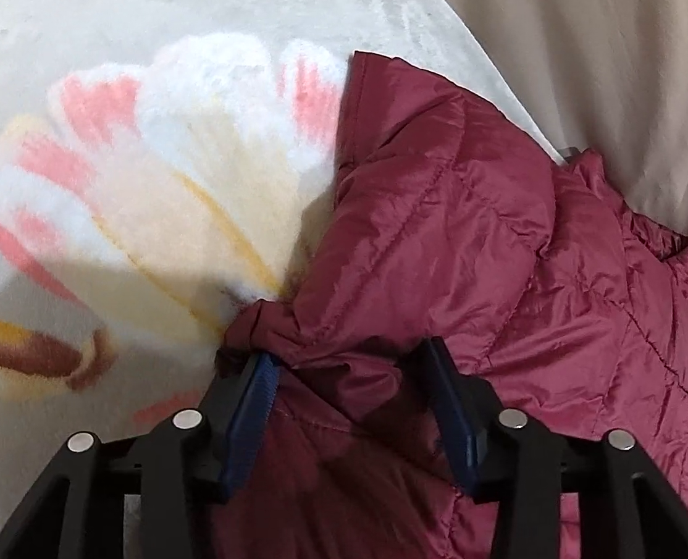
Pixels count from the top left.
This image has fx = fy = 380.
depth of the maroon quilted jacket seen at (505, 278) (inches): 5.2
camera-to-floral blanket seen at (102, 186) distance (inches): 4.2
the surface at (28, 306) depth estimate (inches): 3.3
